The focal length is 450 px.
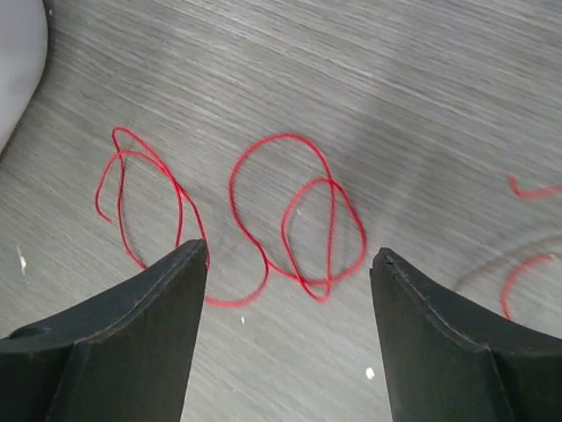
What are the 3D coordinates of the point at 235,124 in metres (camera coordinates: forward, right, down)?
(0.251, -0.026, -0.049)

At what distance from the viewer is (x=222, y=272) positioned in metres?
0.27

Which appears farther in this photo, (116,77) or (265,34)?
(116,77)

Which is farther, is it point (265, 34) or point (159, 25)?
point (159, 25)

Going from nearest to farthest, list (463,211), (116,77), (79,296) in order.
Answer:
(463,211), (116,77), (79,296)

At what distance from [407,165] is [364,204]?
3.0 centimetres

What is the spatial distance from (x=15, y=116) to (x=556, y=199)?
331 mm

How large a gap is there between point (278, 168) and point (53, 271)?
0.672 ft

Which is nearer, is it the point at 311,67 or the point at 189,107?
the point at 311,67

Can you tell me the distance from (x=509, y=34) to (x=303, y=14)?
0.323 feet

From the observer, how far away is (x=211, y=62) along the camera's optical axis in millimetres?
251

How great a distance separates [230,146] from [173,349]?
0.16m

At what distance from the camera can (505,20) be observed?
186mm

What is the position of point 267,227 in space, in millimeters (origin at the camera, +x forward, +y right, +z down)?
(253, -7, 9)

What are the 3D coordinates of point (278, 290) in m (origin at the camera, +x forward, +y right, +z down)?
(0.256, -0.001, 0.046)

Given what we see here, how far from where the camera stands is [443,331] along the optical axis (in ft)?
0.26

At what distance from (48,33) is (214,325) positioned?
0.23 meters

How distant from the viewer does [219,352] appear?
28.2cm

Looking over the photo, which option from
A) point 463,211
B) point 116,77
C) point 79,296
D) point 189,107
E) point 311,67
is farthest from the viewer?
point 79,296

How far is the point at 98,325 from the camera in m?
0.08

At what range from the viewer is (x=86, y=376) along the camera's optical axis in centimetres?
6.8

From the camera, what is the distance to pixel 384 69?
211mm

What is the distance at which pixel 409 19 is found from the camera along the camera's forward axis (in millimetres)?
203
